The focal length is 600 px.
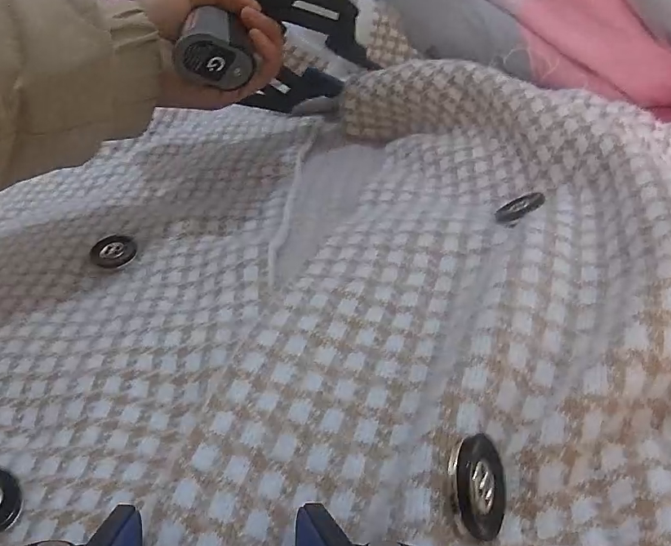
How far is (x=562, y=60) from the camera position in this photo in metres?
0.53

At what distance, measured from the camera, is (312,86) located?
1.543 feet

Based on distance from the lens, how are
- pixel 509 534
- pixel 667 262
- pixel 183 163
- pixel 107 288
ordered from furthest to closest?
1. pixel 183 163
2. pixel 107 288
3. pixel 667 262
4. pixel 509 534

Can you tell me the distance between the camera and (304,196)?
352mm

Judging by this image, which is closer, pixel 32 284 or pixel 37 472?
pixel 37 472

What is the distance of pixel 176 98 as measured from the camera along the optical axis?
0.34 metres

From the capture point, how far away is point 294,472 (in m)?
0.17

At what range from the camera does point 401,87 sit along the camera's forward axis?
1.381 feet

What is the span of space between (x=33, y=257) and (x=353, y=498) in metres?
0.26

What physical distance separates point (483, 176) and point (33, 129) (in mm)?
234

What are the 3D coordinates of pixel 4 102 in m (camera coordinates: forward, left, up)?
(0.237, 0.143, 0.082)

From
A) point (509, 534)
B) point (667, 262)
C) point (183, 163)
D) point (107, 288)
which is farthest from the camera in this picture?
point (183, 163)

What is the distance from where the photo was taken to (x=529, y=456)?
14.8 cm

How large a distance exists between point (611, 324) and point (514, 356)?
3.2 centimetres

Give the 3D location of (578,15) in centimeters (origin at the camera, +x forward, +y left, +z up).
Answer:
(50.7, -23.5, 24.6)

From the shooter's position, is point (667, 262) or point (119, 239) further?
point (119, 239)

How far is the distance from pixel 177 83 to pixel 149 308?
0.14 m

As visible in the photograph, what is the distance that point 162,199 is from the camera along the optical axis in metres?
0.38

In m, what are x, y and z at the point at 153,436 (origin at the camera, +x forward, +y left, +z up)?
(0.193, 0.061, -0.055)

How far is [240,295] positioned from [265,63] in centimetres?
17.2

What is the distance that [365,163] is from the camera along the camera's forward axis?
1.315 feet

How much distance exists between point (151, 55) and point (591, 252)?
237 mm
